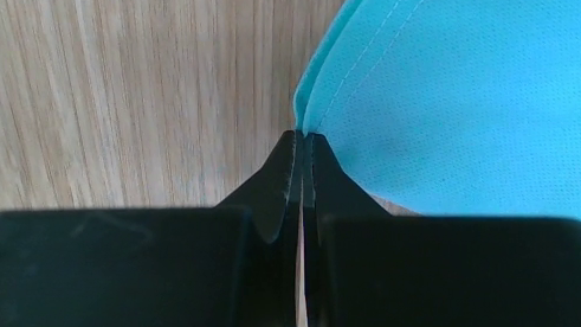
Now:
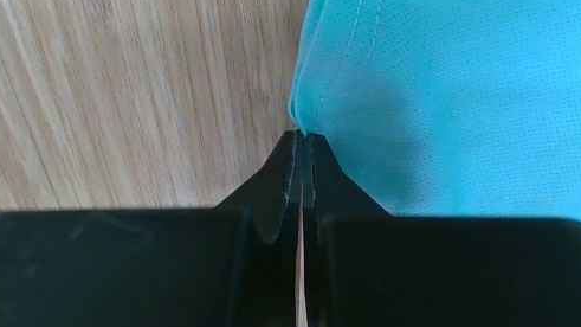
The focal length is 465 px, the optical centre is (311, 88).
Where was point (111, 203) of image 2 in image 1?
[140, 181]
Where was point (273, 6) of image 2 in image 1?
[326, 4]
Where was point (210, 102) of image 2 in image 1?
[251, 90]
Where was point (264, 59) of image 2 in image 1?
[309, 54]
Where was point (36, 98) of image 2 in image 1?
[85, 70]
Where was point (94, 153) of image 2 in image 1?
[131, 129]
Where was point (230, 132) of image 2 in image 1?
[265, 121]
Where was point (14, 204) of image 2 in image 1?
[44, 173]
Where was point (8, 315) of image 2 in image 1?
on the gripper
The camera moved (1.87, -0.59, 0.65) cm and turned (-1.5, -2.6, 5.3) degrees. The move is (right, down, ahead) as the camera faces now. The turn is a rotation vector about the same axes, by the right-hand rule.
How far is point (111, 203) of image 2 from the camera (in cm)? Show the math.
Match in image 1: (140, 181)
Lens distortion: small
With the camera's turn undone = (140, 181) rotated by (1.5, 2.6, -5.3) degrees = (173, 181)
Disparity in x = 173 - 111 = 62 px
Pixels from centre = 173 - 311 = -138 px
Depth = (focal length * move right - pixels from centre * move ahead) / disparity = (465 * 1.87 - (-138) * 0.65) / 62 = (869.55 - (-89.7)) / 62 = 959.25 / 62 = 15.5 cm
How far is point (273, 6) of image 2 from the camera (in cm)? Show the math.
Match in image 1: (326, 4)
Lens distortion: small
With the camera's turn undone = (326, 4) rotated by (1.5, 2.6, -5.3) degrees = (339, -11)
Disparity in x = 339 - 273 = 66 px
Pixels from centre = 339 - 311 = 28 px
Depth = (focal length * move right - pixels from centre * move ahead) / disparity = (465 * 1.87 - 28 * 0.65) / 66 = (869.55 - 18.2) / 66 = 851.35 / 66 = 12.9 cm
